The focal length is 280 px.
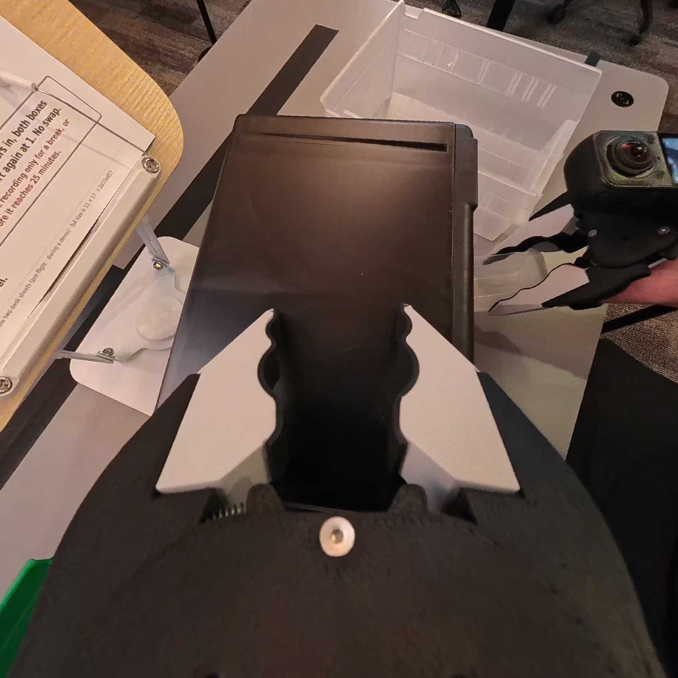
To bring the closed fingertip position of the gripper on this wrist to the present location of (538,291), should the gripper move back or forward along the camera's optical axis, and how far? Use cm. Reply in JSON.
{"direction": "forward", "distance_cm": 12.3}

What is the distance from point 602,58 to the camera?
4.717 ft

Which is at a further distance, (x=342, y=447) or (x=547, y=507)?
(x=342, y=447)

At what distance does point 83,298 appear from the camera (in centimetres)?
22.2

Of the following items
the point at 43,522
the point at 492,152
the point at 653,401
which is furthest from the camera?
the point at 492,152

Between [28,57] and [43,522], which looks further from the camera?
[43,522]

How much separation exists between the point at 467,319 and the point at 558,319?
0.319m

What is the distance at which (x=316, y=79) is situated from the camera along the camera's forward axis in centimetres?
49.6

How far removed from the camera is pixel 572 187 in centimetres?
17.8

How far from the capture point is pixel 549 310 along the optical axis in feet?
1.236

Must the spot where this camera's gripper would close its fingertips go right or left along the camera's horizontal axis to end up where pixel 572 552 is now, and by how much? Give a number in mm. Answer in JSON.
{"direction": "right", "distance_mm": 41}

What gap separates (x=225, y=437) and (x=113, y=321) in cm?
41.4

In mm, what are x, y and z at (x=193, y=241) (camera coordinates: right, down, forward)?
(-212, -143, 416)

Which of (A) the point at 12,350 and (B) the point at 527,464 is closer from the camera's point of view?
(B) the point at 527,464

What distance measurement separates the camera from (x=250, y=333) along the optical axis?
0.362 feet

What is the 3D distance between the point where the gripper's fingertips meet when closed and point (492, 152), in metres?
0.469

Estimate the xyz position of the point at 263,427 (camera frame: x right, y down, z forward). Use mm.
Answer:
(-19, 23, 73)

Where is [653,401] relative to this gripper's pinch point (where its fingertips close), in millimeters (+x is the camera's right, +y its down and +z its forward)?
(397, 95, 208)

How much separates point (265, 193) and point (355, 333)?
0.103 meters

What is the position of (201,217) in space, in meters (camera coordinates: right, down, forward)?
(-0.207, -0.182, 0.426)

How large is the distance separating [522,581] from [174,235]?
0.500 meters

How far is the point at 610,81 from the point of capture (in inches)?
18.81

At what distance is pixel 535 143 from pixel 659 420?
41.7 cm

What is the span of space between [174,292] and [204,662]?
0.418m

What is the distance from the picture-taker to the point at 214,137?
0.466m

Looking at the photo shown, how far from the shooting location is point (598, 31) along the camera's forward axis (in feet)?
4.881

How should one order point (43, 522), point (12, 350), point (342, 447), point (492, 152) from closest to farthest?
point (342, 447), point (12, 350), point (43, 522), point (492, 152)
